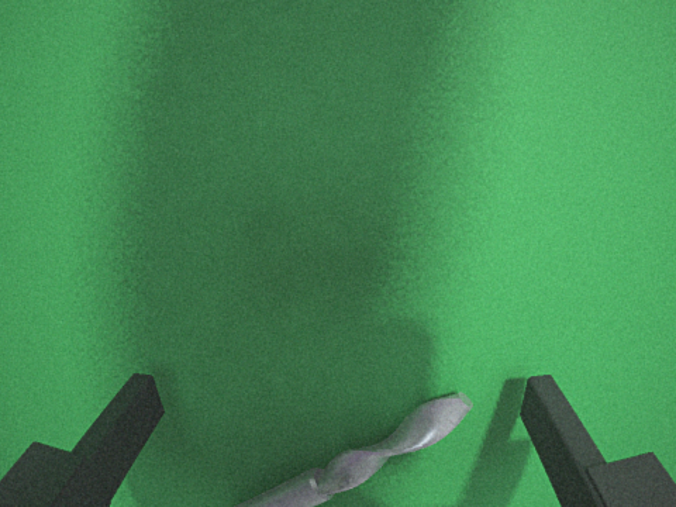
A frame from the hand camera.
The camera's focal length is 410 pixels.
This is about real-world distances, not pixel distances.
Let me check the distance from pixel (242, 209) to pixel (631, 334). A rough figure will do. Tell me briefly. Around 12 centimetres, point to point.
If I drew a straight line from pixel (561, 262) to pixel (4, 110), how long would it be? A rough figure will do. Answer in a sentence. I'd say 18 centimetres.
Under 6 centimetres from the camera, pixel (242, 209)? no
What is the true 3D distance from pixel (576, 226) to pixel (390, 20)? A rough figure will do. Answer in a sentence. It comes to 7 centimetres.
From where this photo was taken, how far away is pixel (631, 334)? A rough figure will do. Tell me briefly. Roughly 10 centimetres.
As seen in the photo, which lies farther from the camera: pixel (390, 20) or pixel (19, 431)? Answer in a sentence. Pixel (19, 431) is the farther one.
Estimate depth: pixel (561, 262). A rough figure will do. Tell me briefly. Around 10 centimetres.
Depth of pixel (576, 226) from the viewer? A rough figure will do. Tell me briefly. 10 centimetres, roughly.
